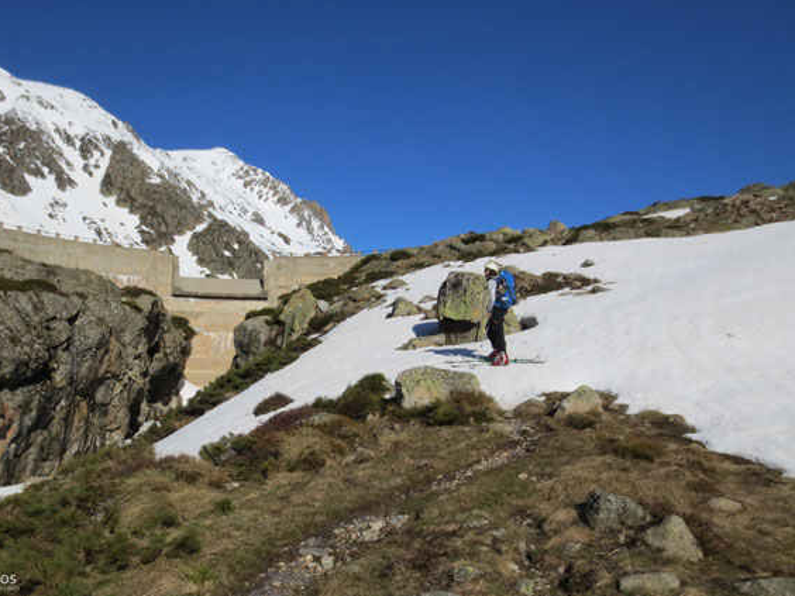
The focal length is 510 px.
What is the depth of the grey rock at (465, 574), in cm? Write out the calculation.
Edges: (450, 581), (481, 570)
True size: about 35.8 cm
Apparent size = sqrt((481 - 450)^2 + (581 - 570)^2) = 33 px
Distance from the camera = focal length * true size / apparent size = 510 * 35.8 / 33 = 553.3 cm
